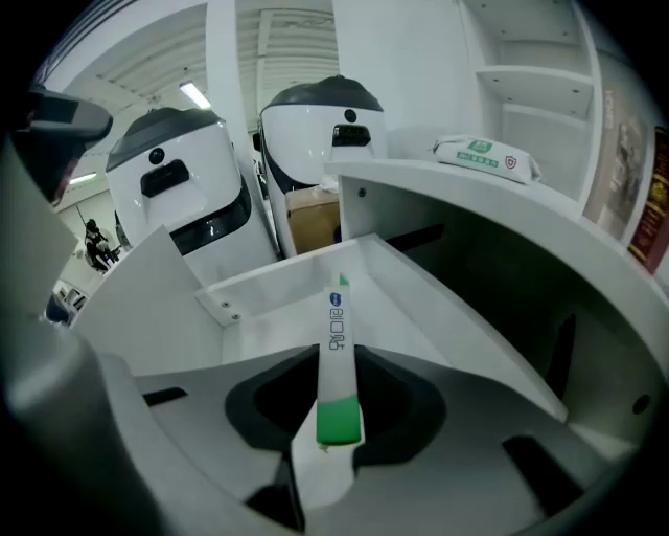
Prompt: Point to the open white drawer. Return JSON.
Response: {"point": [271, 298]}

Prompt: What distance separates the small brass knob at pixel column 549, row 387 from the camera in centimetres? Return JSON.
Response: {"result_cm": null}

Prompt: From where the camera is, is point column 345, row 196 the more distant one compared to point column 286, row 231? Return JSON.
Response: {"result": false}

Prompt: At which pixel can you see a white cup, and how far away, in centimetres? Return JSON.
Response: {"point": null, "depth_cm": null}

